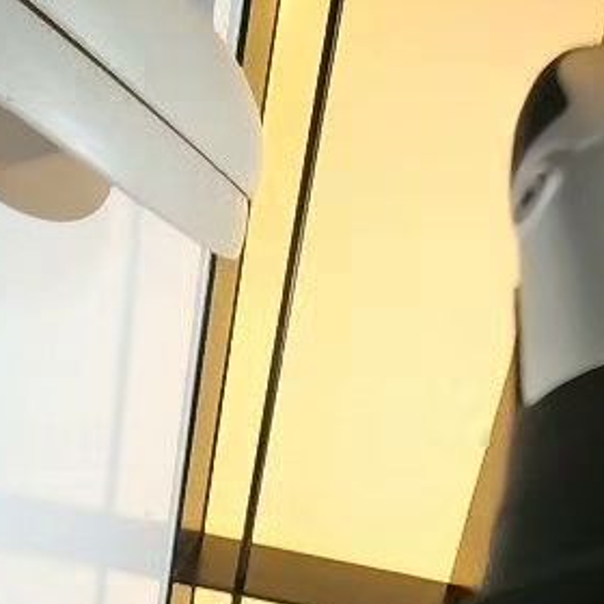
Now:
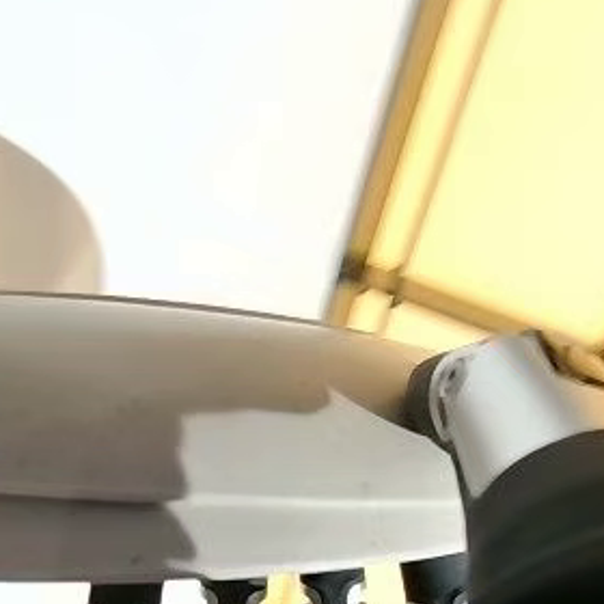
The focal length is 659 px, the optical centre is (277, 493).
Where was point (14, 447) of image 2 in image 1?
out of view
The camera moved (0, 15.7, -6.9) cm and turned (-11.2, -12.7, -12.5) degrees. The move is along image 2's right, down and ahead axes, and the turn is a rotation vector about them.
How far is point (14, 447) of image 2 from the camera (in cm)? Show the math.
Match in image 1: out of view, so can't triangulate
Estimated depth ≈ 10.5 cm
